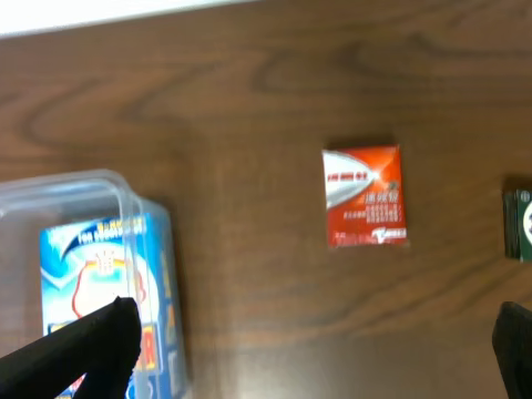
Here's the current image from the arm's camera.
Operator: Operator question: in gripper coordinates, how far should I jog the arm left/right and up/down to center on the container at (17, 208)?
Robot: It's 233 mm left and 51 mm down in the gripper's frame.
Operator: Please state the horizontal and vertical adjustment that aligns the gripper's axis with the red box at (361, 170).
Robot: Aligning the claw with the red box at (361, 170) in the gripper's own frame takes 39 mm right and 39 mm down.
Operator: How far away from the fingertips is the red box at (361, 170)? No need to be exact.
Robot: Approximately 235 mm.
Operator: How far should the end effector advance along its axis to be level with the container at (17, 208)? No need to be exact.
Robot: 175 mm along the approach axis.
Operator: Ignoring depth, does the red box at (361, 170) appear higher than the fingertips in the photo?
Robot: Yes.
